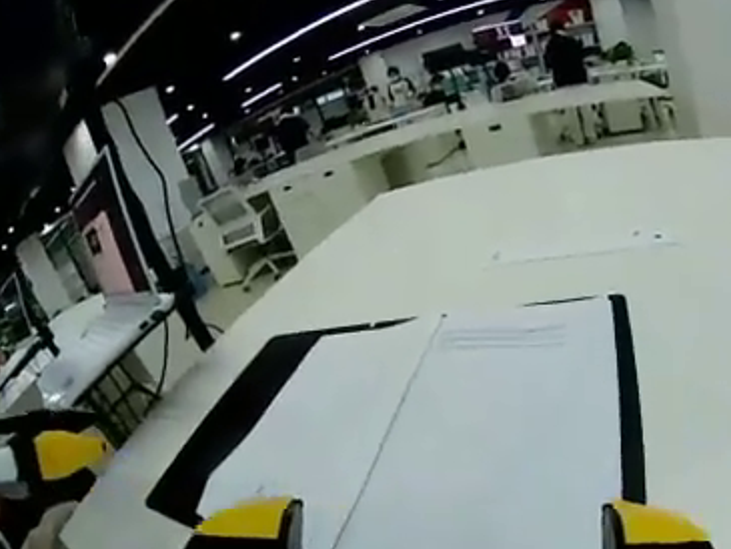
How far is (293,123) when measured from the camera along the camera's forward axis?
499.3 cm

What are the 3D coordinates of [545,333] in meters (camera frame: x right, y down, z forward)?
(0.166, 0.053, 0.363)

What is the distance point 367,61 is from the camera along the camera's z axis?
5.641m

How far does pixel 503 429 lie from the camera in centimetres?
28.3

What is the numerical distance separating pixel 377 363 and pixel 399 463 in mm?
154

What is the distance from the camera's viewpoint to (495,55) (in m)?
4.426

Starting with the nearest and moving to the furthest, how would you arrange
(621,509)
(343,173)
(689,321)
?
(621,509) < (689,321) < (343,173)

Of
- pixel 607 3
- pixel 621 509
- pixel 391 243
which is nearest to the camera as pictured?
pixel 621 509

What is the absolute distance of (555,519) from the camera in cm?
19.8

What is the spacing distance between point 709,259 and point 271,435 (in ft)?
1.726

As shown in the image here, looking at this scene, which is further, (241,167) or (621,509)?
(241,167)

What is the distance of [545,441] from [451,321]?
20.4cm

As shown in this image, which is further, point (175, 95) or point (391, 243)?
point (175, 95)

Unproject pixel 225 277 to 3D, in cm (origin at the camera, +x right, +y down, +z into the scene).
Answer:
(-127.3, 0.2, 369.0)

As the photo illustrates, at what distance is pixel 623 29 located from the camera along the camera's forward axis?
4740 mm

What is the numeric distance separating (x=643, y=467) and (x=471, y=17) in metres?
6.783

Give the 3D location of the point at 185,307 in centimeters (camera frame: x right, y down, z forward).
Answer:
(-34.5, 5.3, 75.2)

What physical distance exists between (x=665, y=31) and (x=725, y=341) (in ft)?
9.410

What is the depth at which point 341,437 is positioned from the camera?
1.168ft

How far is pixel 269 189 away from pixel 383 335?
279.6 centimetres

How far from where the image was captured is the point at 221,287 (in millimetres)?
3871

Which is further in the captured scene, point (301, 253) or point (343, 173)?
point (301, 253)

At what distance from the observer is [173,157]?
4.649m
